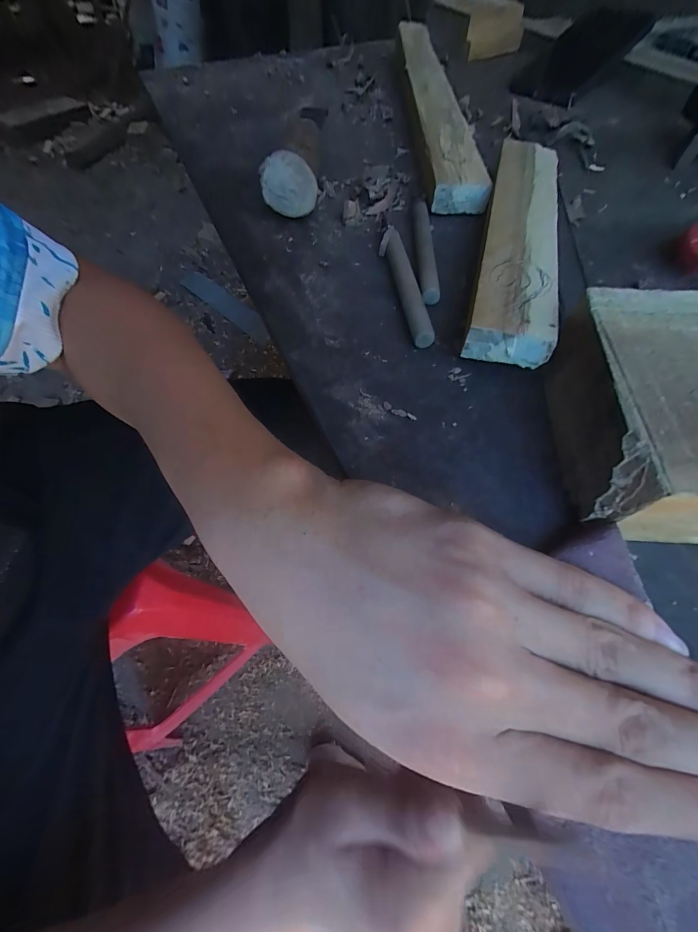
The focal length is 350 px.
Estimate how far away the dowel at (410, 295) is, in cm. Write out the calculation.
Edges: (385, 232), (428, 347)
True span ≈ 7.4 cm
Apparent span = √((428 - 385)² + (347 - 232)²) = 123 px
Depth = focal length · true span / apparent span = 350 · 7.4 / 123 = 21.1 cm
